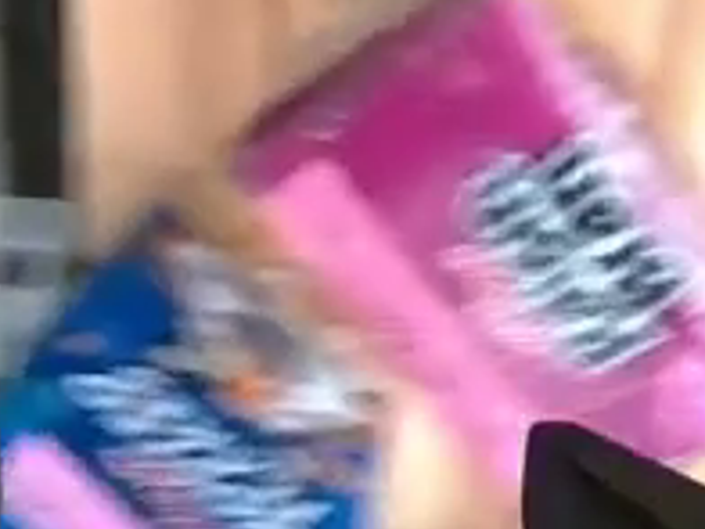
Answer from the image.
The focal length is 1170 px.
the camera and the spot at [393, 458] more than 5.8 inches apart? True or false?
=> true
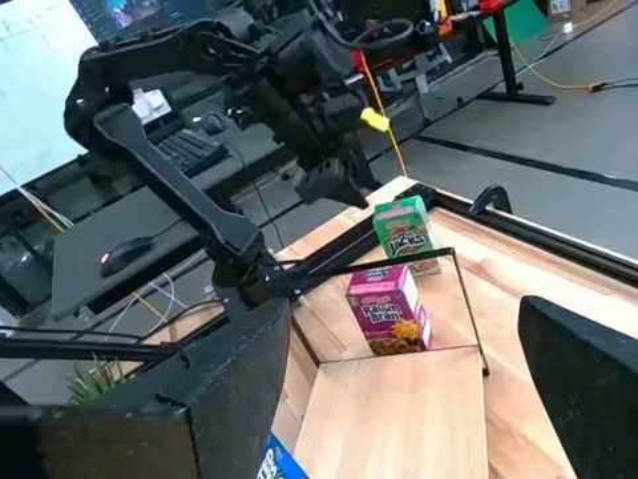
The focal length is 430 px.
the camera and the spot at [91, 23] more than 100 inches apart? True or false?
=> false
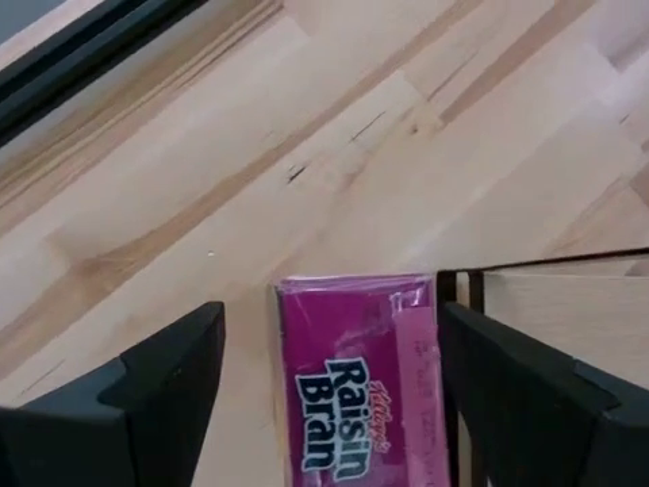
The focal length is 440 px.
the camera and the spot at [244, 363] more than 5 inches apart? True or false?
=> true
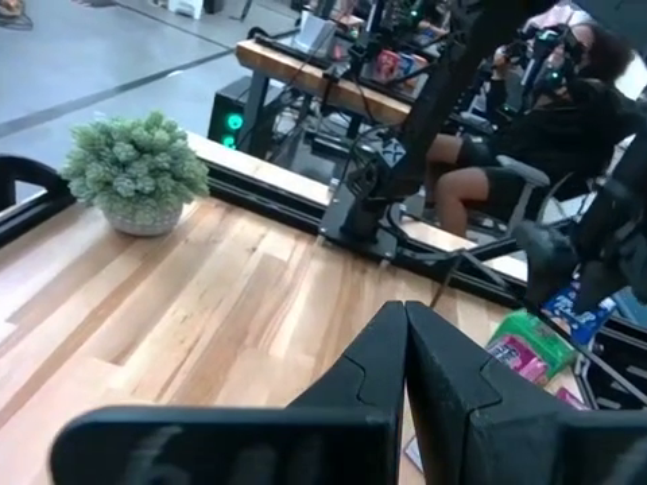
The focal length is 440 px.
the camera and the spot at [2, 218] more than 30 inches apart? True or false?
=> false
